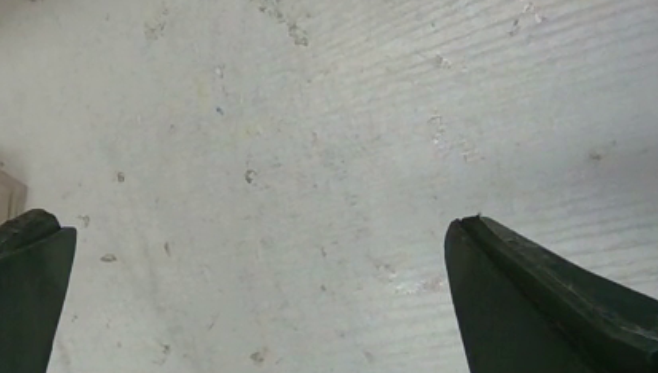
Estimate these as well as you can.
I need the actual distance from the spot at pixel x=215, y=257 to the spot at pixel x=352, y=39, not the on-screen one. 0.119 m.
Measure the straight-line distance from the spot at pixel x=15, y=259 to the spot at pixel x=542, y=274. 0.085 m.
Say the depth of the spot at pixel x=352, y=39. 0.262 m.
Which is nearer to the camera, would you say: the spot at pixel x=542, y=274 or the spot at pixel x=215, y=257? The spot at pixel x=542, y=274.
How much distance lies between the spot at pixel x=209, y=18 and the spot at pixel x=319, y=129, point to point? 0.071 m.
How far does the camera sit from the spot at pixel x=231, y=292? 0.315 m.
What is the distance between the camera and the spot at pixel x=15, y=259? 0.113 m.
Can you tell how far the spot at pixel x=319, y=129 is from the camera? 0.277 m.
